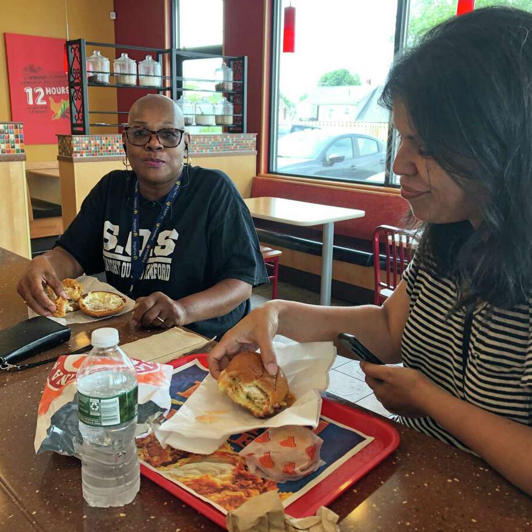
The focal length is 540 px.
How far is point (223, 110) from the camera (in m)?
5.781
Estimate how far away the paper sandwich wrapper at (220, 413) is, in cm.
100.5
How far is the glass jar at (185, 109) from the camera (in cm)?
561.7
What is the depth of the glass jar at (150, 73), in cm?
547.7
